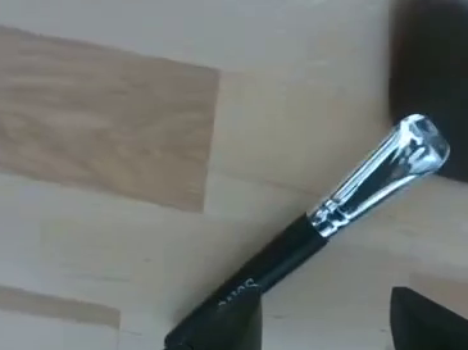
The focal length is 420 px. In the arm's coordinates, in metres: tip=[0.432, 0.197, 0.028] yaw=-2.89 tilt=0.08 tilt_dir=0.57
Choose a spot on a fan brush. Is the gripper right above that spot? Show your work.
Fan brush: pixel (369, 203)
Going straight down, the gripper lands at: (326, 250)
Error right in the image ≈ 0.011 m
Error up in the image ≈ 0.020 m
Image right, in the arm's axes = (cos(yaw), sin(yaw)) = (cos(-2.89), sin(-2.89)) = (-0.969, -0.249)
Image up, in the arm's axes = (-sin(yaw), cos(yaw)) = (0.249, -0.969)
Move = error right * image right + error up * image up = 0.011 * (-0.969, -0.249) + 0.020 * (0.249, -0.969) = (-0.006, -0.022) m
Target = tip + move = (0.432, 0.197) + (-0.006, -0.022) = (0.426, 0.175) m
Distance to move = sqrt((-0.006)^2 + (-0.022)^2) = 0.023 m
Lined up (within 0.02 m)? 0.023 >= 0.02, so no
